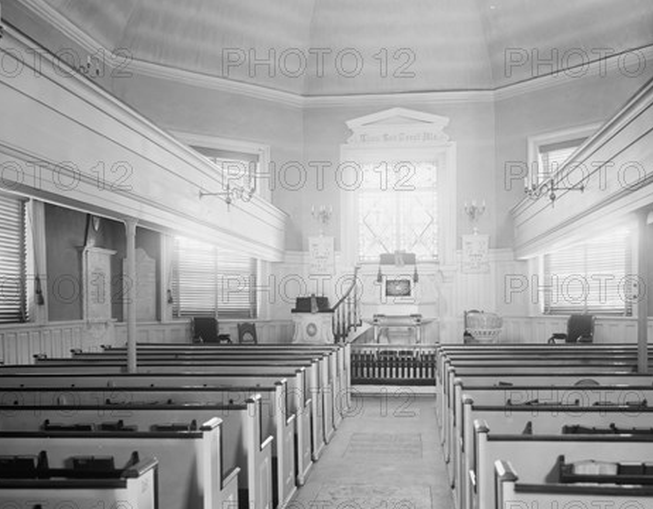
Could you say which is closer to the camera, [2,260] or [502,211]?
[2,260]

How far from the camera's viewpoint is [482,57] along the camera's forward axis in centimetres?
1281

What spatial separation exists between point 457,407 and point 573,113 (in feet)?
29.0

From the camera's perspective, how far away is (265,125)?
13.3m

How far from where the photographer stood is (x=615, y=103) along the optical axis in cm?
1118

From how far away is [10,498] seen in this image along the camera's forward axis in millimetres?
2463

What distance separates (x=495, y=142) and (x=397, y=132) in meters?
2.05

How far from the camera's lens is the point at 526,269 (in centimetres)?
1257

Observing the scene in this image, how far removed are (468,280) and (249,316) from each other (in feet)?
14.9

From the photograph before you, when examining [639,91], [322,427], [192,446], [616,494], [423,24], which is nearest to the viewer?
[616,494]

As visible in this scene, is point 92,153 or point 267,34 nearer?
point 92,153

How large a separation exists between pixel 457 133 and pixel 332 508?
988 cm

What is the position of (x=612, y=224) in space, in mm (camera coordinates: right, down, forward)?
(3002, -319, 6465)

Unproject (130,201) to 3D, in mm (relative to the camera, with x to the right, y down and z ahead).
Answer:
(-1869, -506, 6161)

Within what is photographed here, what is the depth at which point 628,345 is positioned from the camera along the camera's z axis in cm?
766

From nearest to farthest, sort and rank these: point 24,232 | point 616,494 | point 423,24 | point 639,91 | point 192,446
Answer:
point 616,494
point 192,446
point 639,91
point 24,232
point 423,24

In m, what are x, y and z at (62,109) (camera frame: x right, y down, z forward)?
(-2.07, -1.14, 5.09)

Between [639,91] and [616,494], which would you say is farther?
[639,91]

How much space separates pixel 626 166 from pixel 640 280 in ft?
3.42

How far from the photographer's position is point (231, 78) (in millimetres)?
12915

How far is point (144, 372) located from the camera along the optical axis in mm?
5596

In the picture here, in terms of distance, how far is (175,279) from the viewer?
11.9m

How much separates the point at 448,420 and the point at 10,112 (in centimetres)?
442
